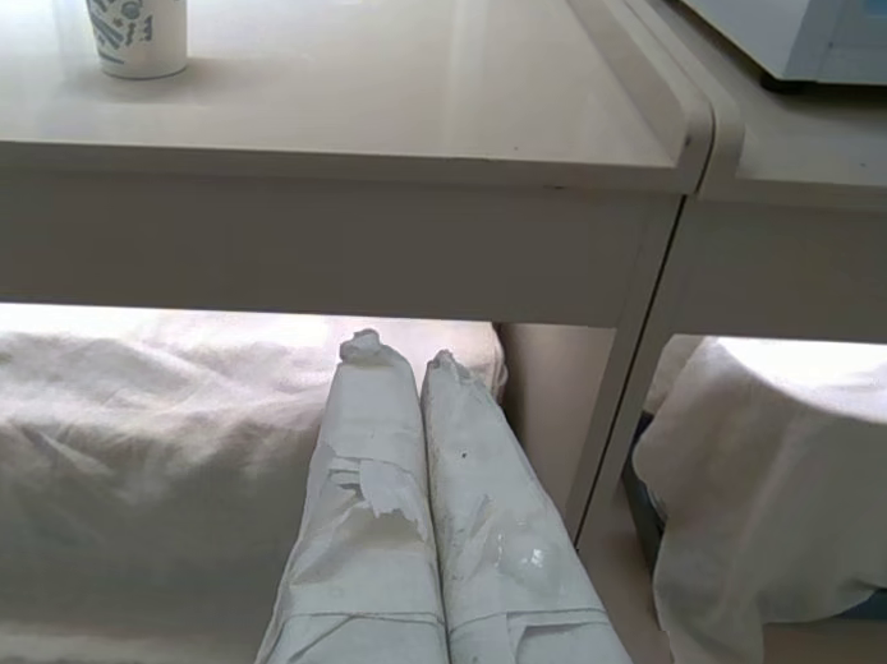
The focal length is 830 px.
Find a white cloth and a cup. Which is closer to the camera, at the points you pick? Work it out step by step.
White cloth: at (15, 466), depth ≈ 74.5 cm
Cup: at (141, 17), depth ≈ 47.6 cm
Comparison: 47.6 < 74.5
Closer to the camera: cup
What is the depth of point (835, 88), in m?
0.529
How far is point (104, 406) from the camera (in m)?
0.753
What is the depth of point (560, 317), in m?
0.500
